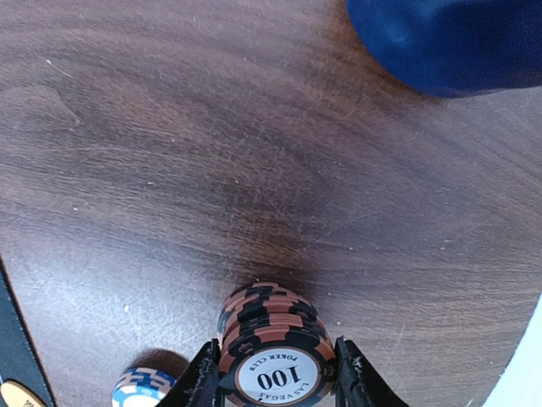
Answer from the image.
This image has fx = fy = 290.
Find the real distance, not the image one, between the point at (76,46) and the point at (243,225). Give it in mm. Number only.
110
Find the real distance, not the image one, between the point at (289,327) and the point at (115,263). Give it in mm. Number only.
79
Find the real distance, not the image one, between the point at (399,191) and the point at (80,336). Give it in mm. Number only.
167
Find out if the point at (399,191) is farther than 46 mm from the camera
Yes.
